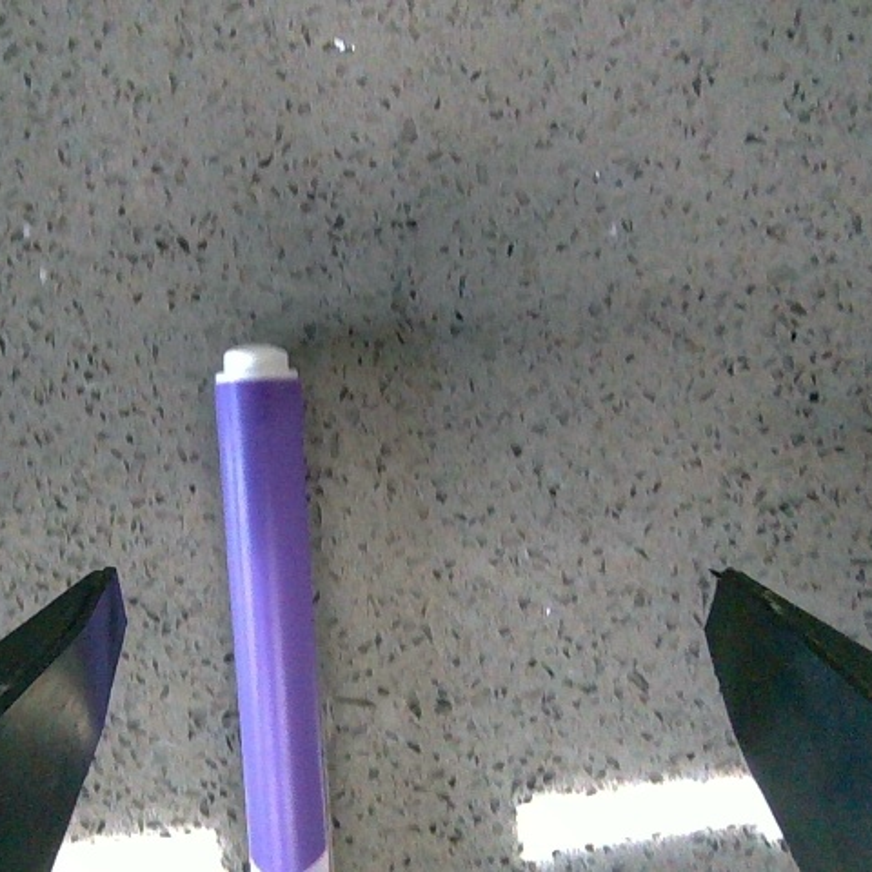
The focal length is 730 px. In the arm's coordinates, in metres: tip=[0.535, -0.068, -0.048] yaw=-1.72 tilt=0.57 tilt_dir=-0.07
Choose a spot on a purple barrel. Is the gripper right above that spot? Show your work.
Purple barrel: at (269, 638)
Going straight down, the gripper lands at: (394, 564)
Error right in the picture ≈ -0.023 m
Error up in the picture ≈ -0.013 m
Picture right, in the arm's axes = (cos(yaw), sin(yaw)) = (cos(-1.72), sin(-1.72)) = (-0.149, -0.989)
Picture up, in the arm's axes = (-sin(yaw), cos(yaw)) = (0.989, -0.149)
Move = error right × picture right + error up × picture up = -0.023 × (-0.149, -0.989) + (-0.013) × (0.989, -0.149) = (-0.009, 0.025) m
New position = tip + move = (0.535, -0.068) + (-0.009, 0.025) = (0.526, -0.043) m
Length of the move = √((-0.009)² + 0.025²) = 0.027 m
Lined up (within 0.02 m)? 0.027 ≥ 0.02, so no
